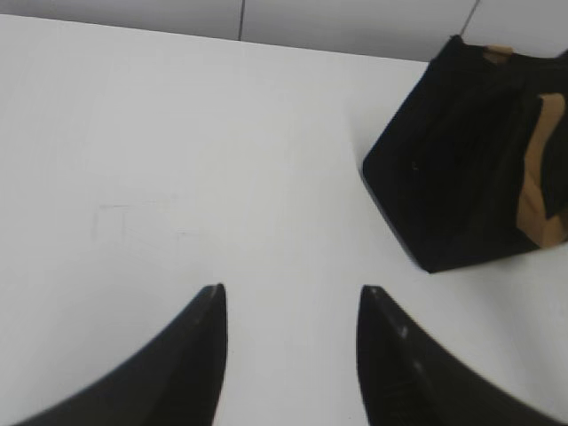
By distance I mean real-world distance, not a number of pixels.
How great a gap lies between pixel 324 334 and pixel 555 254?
298 millimetres

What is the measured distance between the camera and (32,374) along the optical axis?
32.7cm

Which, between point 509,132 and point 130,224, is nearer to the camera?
point 509,132

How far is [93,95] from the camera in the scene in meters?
0.558

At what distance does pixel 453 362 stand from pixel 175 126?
0.508 m

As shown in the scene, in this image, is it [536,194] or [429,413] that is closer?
[429,413]

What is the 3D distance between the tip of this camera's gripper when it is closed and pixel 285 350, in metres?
0.271

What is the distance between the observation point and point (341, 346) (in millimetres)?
383

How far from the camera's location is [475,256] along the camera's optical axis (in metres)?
0.434

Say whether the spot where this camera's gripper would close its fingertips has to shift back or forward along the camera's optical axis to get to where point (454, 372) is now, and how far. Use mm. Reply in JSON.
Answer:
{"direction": "back", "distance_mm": 42}

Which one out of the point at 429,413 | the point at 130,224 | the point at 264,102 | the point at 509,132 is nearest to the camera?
the point at 429,413

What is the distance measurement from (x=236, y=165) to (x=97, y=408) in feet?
1.500

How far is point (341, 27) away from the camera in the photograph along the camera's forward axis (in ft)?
2.326

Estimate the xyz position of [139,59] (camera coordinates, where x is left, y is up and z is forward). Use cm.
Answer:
(21.0, 20.3, 62.7)

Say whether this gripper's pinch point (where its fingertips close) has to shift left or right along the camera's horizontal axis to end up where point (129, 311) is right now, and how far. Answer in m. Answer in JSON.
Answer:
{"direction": "left", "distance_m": 0.137}

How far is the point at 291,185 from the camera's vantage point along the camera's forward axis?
20.00 inches

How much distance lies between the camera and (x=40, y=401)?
0.313m

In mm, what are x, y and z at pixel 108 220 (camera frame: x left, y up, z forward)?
(177, -20, 435)

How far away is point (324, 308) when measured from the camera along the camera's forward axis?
407mm

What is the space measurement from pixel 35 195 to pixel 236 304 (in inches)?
9.19

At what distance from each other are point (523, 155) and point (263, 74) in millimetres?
410

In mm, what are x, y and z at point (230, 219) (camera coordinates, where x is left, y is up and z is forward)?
(60, -20, 460)

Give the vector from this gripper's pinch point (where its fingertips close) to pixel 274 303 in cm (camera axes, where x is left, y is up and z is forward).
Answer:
(1.3, -6.2, 28.3)

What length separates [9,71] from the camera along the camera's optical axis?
1.841 feet

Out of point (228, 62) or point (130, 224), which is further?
point (228, 62)

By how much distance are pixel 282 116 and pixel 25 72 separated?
0.336m

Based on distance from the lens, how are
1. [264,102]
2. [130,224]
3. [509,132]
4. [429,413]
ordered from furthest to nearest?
[264,102] → [130,224] → [509,132] → [429,413]
